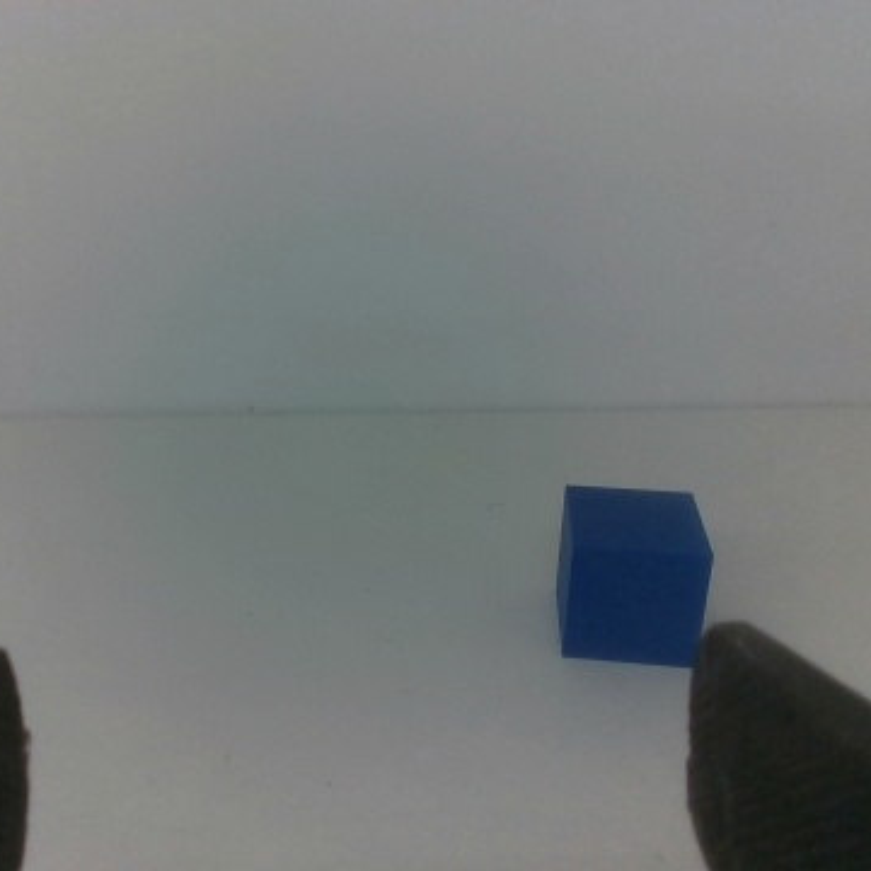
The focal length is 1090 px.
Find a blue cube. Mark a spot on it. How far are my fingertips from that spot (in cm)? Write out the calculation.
Where the fingertips would meet: at (366, 721), depth ≈ 11.9 cm
Blue cube: at (635, 557), depth ≈ 40.6 cm
Ahead = object depth − fingertip depth = 40.6 − 11.9 = 28.7 cm
Right of the fingertips ≈ 10.9 cm
Down from the fingertips ≈ 1.4 cm
Straight-line distance = √(ahead² + right² + down²) = √(28.7² + 10.9² + 1.4²) = 30.7 cm
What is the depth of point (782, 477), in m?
0.568
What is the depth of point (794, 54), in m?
0.562
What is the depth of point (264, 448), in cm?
61.4
